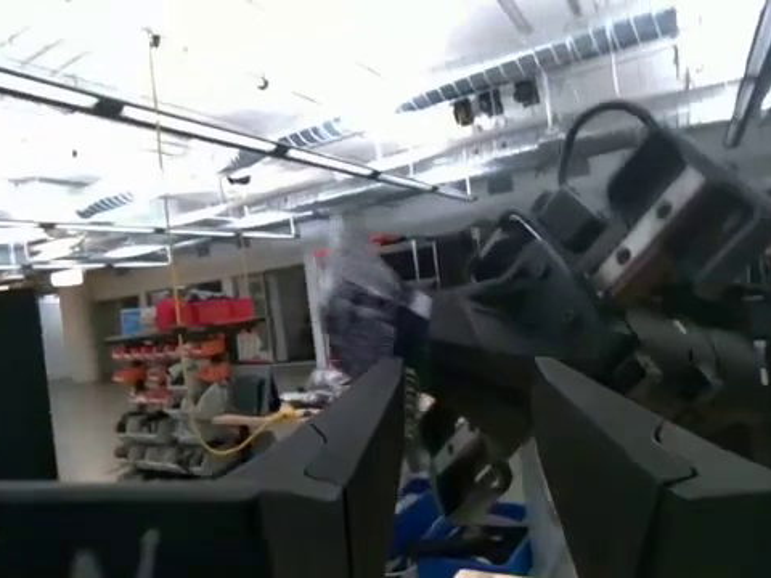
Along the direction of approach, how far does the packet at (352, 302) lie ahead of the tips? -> Looks like 5.8 centimetres.
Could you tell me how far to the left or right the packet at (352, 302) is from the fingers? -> About 3.3 centimetres left.
